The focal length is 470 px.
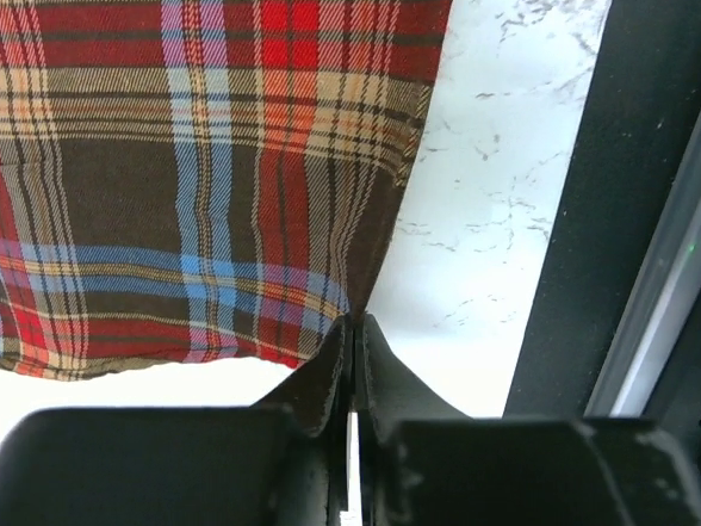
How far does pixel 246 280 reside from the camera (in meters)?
0.173

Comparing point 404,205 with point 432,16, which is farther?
point 404,205

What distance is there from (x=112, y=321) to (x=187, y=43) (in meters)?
0.115

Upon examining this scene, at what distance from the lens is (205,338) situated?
190 millimetres

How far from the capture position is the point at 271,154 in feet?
0.488

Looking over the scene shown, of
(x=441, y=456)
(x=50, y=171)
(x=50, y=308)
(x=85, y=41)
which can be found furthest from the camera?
(x=50, y=308)

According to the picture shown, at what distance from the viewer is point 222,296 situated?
180mm

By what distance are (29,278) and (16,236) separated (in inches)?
0.70

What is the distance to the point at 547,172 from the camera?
13.8cm

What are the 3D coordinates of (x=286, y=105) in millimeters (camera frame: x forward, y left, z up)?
(141, 19, 48)

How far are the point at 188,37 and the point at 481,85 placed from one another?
0.086 m

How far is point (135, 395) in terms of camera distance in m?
0.224

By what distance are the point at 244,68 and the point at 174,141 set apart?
36 millimetres

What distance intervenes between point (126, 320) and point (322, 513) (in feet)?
0.518

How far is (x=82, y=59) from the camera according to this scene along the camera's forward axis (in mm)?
146

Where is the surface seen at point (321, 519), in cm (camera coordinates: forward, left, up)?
(6.0, 0.4, -3.3)

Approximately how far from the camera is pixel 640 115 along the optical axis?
0.429ft

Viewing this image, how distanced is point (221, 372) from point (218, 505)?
0.184 meters

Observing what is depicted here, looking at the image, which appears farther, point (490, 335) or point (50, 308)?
point (50, 308)

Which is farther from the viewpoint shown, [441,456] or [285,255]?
[285,255]

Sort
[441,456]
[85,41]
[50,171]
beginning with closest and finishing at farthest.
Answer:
[441,456], [85,41], [50,171]

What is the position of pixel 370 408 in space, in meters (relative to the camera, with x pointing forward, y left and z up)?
(0.075, -0.003, -0.024)

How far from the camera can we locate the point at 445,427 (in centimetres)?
3.3
